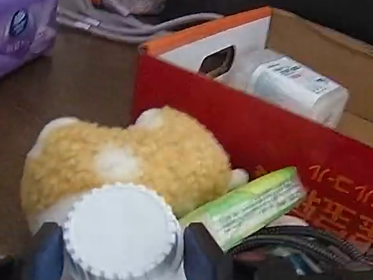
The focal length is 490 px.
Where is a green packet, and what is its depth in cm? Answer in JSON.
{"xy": [247, 204], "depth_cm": 20.4}
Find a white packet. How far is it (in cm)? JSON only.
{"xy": [293, 82], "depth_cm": 35.5}
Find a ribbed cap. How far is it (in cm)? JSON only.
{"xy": [123, 240], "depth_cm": 12.9}
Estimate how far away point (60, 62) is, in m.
0.439
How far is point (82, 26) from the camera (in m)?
0.521
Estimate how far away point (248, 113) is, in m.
0.253
